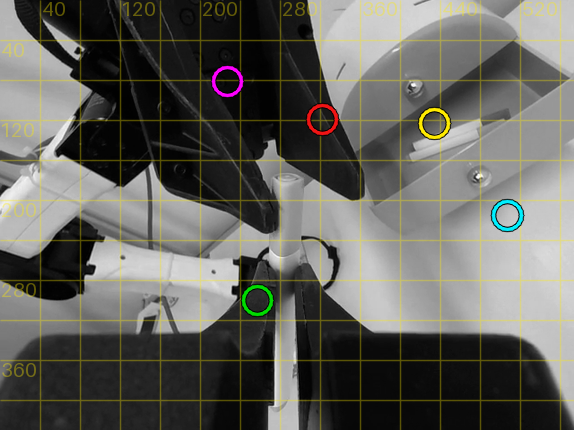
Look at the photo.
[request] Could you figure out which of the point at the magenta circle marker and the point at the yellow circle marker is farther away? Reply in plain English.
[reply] The point at the yellow circle marker is the more distant one.
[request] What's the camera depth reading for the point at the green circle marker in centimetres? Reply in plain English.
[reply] Around 10.1 cm.
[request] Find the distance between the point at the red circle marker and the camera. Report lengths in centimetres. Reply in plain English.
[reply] The camera is 15.0 cm from the point at the red circle marker.
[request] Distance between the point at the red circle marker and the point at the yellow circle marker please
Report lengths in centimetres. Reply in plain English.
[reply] Roughly 38.4 cm.
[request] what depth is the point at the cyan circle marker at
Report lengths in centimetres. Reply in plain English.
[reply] Roughly 46.0 cm from the viewpoint.
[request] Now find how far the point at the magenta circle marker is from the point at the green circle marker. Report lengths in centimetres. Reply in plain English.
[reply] Looks like 12.4 cm.
